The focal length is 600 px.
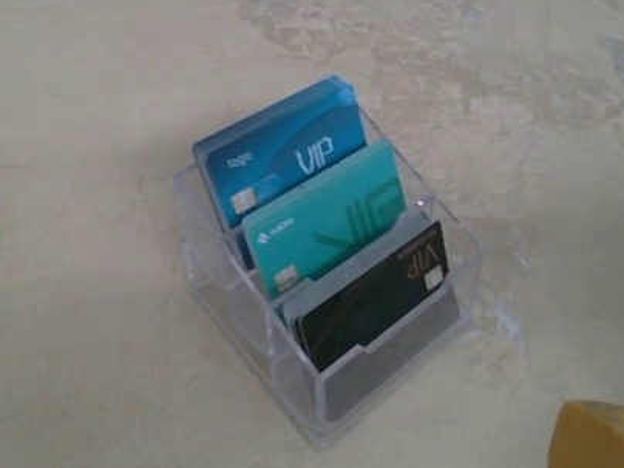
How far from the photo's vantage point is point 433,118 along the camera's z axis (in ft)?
1.29

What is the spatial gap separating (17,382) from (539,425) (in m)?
0.23

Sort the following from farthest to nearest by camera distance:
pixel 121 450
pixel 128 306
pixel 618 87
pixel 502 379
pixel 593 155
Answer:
1. pixel 618 87
2. pixel 593 155
3. pixel 502 379
4. pixel 128 306
5. pixel 121 450

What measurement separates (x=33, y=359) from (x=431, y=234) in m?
0.18

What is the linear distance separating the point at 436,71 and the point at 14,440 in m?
0.34

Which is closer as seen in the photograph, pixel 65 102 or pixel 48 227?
pixel 48 227

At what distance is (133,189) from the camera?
31.5 cm

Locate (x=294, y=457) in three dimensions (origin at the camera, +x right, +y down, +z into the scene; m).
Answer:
(-0.008, 0.094, 0.257)

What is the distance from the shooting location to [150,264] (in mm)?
292

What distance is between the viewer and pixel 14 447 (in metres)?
0.23

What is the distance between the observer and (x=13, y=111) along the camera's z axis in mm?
326

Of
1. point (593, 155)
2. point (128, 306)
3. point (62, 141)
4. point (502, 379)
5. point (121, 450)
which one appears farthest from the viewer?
point (593, 155)

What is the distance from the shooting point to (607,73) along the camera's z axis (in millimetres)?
457

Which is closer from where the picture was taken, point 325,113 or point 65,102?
point 325,113

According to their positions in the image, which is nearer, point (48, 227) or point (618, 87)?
point (48, 227)

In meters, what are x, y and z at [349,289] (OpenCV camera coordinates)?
(0.015, 0.023, 0.250)

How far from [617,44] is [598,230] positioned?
0.642 feet

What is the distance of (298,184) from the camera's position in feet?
0.90

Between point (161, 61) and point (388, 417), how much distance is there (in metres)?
0.25

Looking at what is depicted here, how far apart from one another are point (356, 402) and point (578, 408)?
17.7 cm

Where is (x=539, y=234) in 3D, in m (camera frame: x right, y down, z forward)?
(0.127, 0.000, 0.356)

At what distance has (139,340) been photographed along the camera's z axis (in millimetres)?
270

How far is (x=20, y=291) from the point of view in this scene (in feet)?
0.88
